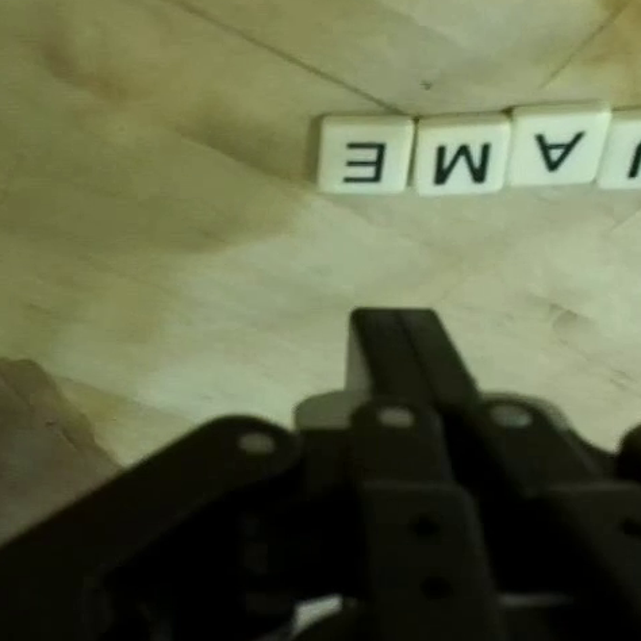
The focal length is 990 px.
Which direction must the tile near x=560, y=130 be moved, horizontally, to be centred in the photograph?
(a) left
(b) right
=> a
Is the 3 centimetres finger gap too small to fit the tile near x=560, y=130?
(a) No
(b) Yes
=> a
